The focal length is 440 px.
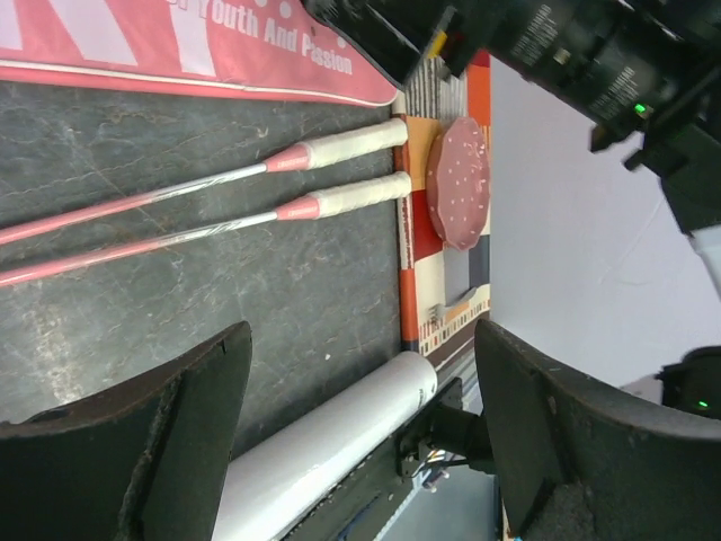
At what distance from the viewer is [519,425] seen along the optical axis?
0.103 metres

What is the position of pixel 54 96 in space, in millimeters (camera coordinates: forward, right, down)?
(240, -172, -96)

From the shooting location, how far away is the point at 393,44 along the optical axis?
0.250 m

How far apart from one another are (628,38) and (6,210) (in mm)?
338

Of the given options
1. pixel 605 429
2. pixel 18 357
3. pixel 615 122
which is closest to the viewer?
pixel 605 429

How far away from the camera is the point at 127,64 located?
25.9 cm

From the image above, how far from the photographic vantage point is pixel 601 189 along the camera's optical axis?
72.3 centimetres

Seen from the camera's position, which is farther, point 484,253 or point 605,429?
point 484,253

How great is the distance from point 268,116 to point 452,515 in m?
0.723

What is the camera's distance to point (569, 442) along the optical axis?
0.257 ft

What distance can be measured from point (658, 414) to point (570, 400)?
0.014 metres

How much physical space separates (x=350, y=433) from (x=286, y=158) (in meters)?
0.248

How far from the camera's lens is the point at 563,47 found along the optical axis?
0.238m

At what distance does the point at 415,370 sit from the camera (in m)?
0.500

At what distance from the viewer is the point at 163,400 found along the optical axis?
0.278 ft

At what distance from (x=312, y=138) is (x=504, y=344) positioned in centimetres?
33.4

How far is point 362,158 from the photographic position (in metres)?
0.477

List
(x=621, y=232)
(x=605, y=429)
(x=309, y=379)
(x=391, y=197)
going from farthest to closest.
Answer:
(x=621, y=232)
(x=391, y=197)
(x=309, y=379)
(x=605, y=429)

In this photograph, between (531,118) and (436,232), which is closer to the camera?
(436,232)

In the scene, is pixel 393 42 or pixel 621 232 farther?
pixel 621 232

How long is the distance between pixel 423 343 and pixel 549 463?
1.765 ft

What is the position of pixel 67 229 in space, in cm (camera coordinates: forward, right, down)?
(24.9, -17.1, -2.4)

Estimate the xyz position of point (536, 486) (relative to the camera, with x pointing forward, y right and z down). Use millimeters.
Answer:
(93, 36, 46)
